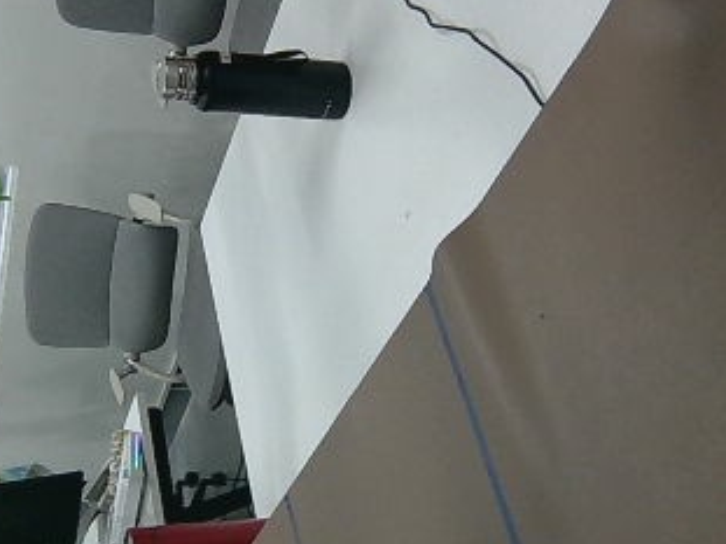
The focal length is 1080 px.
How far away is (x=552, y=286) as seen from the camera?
2.413 ft

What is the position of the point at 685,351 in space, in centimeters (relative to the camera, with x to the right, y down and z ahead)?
(17.9, 4.5, 62.2)

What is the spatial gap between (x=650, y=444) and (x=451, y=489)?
0.800 ft

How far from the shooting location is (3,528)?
210.4 cm

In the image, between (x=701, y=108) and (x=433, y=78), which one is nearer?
(x=701, y=108)

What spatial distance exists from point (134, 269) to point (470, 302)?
7.656 ft

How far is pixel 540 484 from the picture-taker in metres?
0.75

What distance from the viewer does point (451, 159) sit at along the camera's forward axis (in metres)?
1.08

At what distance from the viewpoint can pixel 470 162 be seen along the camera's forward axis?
3.424 feet

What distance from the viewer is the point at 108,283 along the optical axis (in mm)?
3117

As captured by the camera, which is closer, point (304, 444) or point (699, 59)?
point (699, 59)

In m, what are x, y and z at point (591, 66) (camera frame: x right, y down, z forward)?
(0.143, -0.129, 0.697)

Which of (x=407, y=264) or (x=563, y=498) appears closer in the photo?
(x=563, y=498)

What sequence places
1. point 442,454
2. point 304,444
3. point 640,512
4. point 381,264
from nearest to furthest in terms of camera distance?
1. point 640,512
2. point 442,454
3. point 381,264
4. point 304,444

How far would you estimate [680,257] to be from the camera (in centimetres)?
62.4

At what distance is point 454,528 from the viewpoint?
2.805 ft

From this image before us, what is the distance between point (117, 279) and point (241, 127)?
151.4 cm

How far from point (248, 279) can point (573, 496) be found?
3.216 ft

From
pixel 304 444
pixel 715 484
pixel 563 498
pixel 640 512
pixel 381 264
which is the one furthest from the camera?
pixel 304 444

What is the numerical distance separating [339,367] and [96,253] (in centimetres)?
191.7

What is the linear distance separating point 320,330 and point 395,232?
0.785 ft

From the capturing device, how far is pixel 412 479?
917mm

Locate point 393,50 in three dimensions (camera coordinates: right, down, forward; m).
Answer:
(0.032, -0.243, 1.193)
